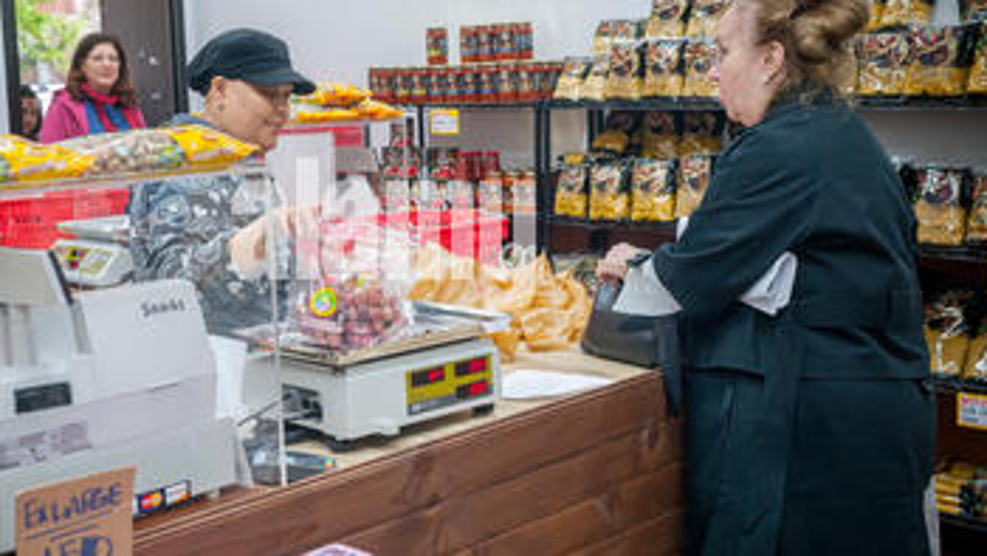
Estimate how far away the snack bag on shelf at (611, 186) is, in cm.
458.2
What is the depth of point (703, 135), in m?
4.570
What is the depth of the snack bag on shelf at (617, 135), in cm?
481.2
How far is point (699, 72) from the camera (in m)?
4.266
